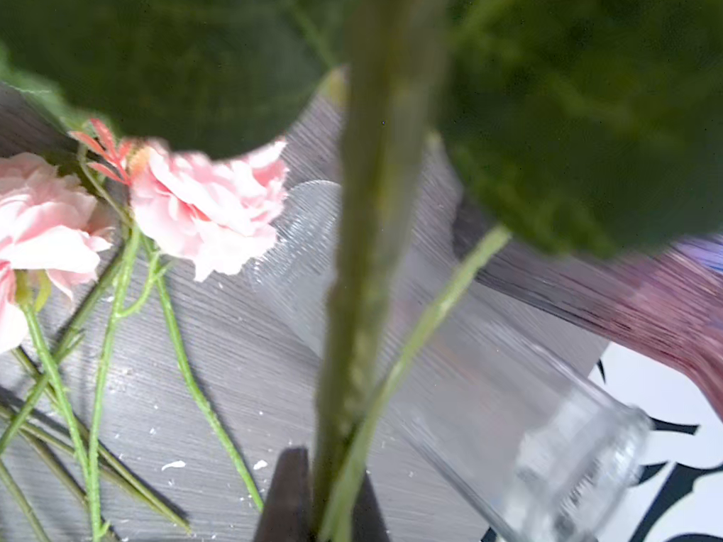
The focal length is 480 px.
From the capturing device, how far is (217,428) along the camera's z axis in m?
0.335

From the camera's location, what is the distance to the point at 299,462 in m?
0.091

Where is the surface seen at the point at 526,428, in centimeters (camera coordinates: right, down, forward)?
(5.6, 5.0, 18.0)

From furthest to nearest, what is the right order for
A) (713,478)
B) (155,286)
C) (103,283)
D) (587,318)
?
1. (713,478)
2. (587,318)
3. (155,286)
4. (103,283)

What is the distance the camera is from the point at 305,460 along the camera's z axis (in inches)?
3.64

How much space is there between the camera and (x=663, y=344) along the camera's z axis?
0.320 metres

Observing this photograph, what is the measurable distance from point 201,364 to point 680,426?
731 millimetres

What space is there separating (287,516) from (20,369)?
0.747 ft

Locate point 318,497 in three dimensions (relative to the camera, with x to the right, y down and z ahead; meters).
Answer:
(-0.008, 0.035, 0.084)

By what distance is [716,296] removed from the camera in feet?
0.988

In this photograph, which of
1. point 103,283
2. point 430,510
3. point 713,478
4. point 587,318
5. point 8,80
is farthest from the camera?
point 713,478

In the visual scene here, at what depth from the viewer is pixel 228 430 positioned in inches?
13.68

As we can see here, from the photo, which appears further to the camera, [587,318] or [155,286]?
[587,318]

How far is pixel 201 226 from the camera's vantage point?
0.584 feet

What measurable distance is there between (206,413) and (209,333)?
0.061 m

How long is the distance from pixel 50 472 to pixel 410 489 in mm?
389

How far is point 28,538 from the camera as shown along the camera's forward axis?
282mm

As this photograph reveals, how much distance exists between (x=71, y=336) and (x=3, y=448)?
0.195 feet

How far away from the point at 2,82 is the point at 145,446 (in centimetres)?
22.0

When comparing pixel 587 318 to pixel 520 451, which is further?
pixel 587 318

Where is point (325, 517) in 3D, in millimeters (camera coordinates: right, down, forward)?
(-6, 36, 80)

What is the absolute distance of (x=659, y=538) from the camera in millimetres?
732

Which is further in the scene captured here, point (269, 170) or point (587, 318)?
point (587, 318)
